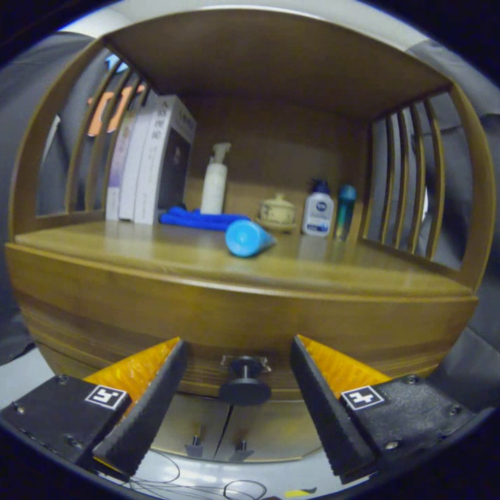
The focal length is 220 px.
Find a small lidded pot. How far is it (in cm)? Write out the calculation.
Location: (277, 210)
Edge pixels: (258, 213), (295, 213)
Size in the image = 295 - 258 = 37 px
Real size ≈ 7.1 cm
Distance from the camera = focal length × real size / size in the image = 220 × 7.1 / 37 = 42.2 cm
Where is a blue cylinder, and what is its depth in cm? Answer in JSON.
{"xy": [248, 237], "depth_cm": 19.4}
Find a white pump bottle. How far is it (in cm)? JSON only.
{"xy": [214, 182], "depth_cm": 42.5}
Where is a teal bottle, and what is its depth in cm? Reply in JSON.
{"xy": [345, 208], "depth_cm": 45.2}
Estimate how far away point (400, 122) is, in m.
0.271
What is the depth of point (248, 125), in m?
0.426
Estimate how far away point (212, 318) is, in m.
0.139
